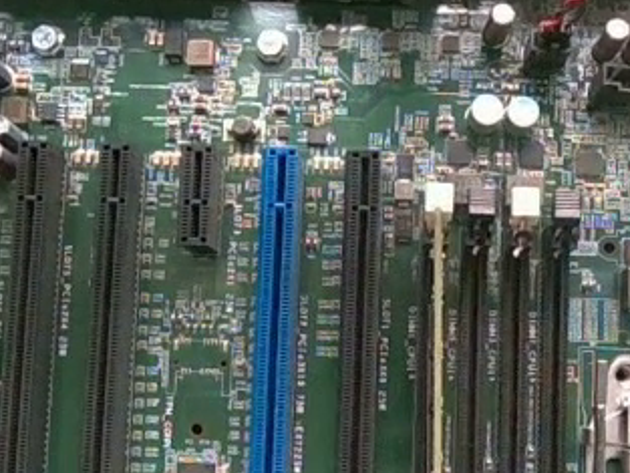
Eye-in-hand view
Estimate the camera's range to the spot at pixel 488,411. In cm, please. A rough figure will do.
19 cm.
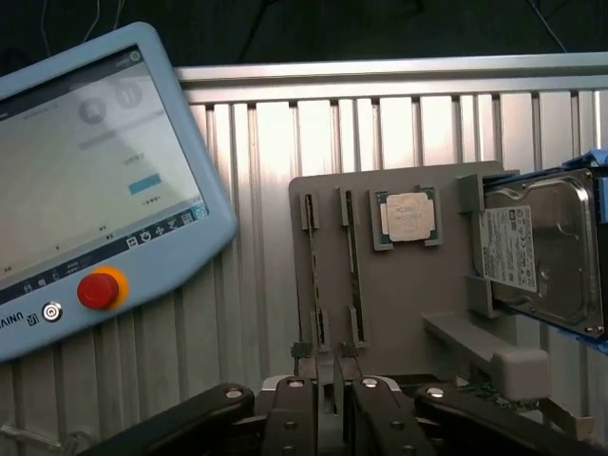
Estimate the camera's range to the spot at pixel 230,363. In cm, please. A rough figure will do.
36 cm.
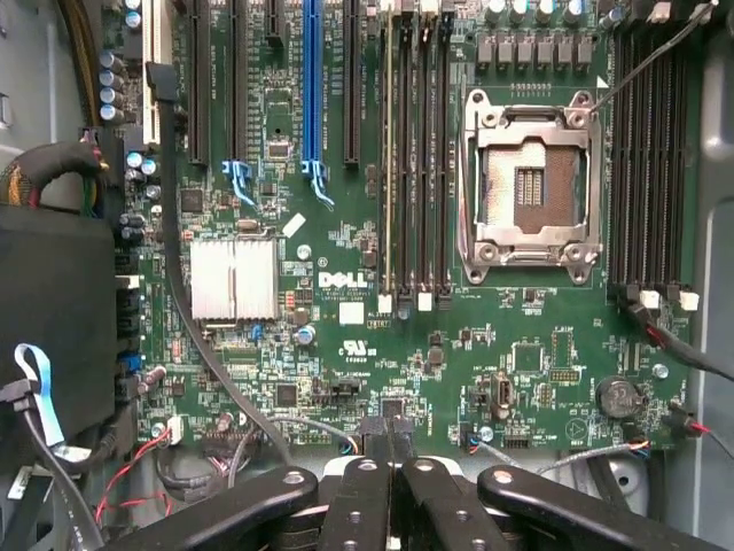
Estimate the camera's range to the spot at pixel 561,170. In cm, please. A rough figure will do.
24 cm.
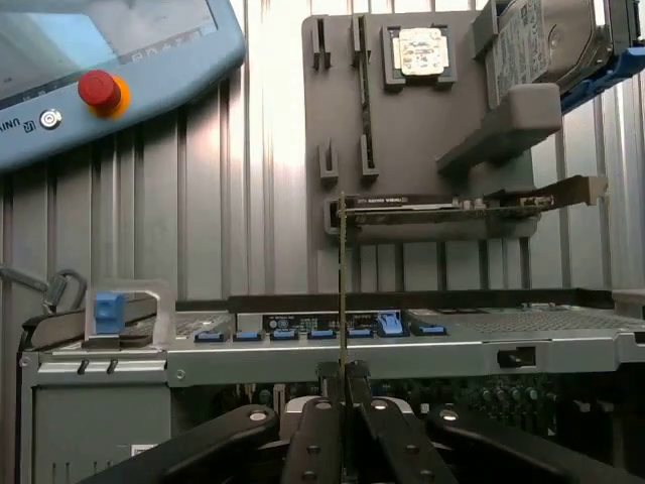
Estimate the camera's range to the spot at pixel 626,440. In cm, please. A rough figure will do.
34 cm.
